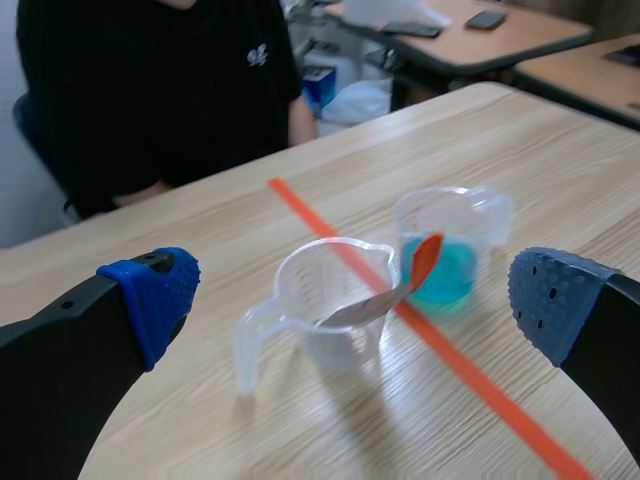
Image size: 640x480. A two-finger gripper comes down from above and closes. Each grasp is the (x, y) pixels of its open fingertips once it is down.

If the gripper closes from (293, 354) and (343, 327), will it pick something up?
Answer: No

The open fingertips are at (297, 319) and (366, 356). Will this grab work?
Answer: No

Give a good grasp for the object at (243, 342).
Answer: [[312, 366], [323, 317]]

